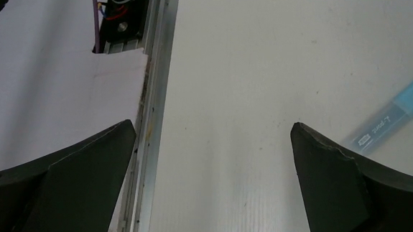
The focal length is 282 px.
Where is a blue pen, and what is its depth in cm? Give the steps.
Location: (396, 121)
Edge pixels: (387, 104), (404, 123)
Size in pixels = √((404 - 387)² + (123 - 104)²) = 25 px
Physical size ≈ 2.3 cm
Distance from the camera = focal length × physical size / size in pixels = 282 × 2.3 / 25 = 25.9 cm
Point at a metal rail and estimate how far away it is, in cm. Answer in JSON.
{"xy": [156, 99], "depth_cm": 41.2}
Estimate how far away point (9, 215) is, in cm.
6.2
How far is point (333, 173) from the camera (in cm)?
9.4
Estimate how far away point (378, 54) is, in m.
0.307
